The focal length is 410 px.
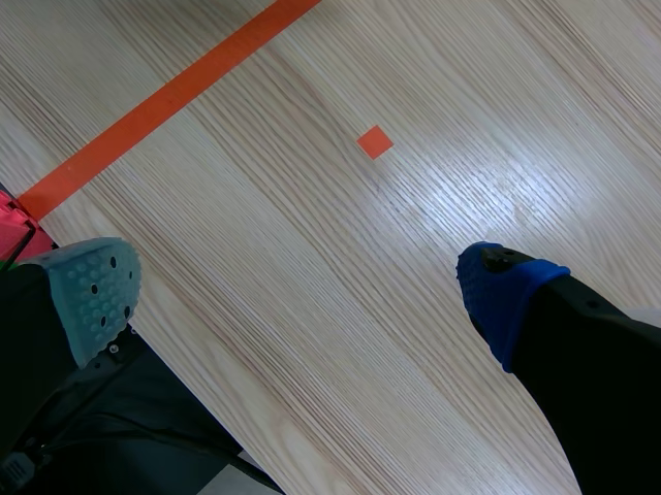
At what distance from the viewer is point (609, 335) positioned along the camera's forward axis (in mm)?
65

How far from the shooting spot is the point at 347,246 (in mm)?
287

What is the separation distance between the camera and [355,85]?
29.8cm

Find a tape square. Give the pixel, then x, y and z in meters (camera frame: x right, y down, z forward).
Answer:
(374,140), at (0.027, -0.077, 0.296)

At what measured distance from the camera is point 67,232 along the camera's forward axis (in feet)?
0.861

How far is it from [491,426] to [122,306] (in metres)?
0.277

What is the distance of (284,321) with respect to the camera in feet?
0.909

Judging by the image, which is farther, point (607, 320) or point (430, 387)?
point (430, 387)

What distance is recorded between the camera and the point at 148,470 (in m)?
0.433

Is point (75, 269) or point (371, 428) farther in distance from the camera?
point (371, 428)

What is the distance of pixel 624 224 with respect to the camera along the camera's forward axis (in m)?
0.317

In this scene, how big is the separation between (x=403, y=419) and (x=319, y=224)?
14.9 centimetres

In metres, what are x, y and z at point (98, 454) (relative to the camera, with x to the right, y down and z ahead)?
(-0.256, 0.225, 0.427)

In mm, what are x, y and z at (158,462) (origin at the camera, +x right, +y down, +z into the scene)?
(-194, 237, 435)

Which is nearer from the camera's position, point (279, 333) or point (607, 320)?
point (607, 320)

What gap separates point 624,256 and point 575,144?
96mm

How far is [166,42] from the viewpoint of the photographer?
11.06 inches

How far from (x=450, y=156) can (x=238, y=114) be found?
0.158 metres
